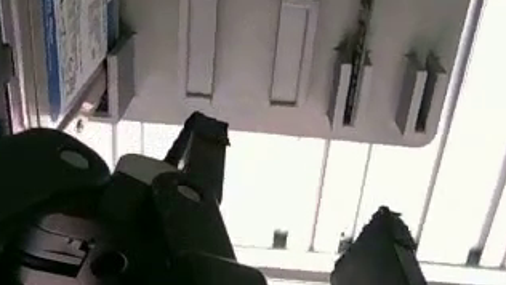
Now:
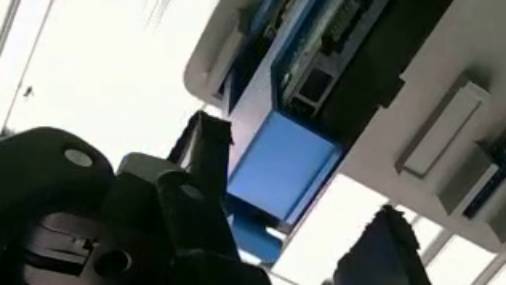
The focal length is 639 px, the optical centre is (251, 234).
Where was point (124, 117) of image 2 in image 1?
hidden
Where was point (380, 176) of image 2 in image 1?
[263, 119]
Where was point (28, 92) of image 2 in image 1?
out of view
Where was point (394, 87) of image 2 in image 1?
[5, 60]
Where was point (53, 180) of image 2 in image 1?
on the gripper
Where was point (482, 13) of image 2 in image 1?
out of view
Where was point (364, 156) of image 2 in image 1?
[237, 106]
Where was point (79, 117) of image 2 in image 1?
out of view
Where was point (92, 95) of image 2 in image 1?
out of view
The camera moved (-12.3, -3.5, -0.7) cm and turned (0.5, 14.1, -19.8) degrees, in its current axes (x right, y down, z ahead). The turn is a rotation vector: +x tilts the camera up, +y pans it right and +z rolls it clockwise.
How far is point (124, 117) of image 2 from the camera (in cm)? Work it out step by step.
In image 1: hidden, so can't triangulate
Estimated depth ~ 32.9 cm
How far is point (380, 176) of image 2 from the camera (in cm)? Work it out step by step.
In image 1: (263, 119)
Lens distortion: small
Without the rotation = (263, 119) rotated by (-0.5, -14.1, 19.8) degrees = (145, 106)
Disparity in x = 145 - 380 = -235 px
Pixels from centre = 145 - 251 = -106 px
Depth = (focal length * move right - pixels from centre * move ahead) / disparity = (639 * (-12.3) - (-106) * (-0.7)) / (-235) = (-7859.7 - 74.2) / (-235) = -7933.9 / (-235) = 33.8 cm
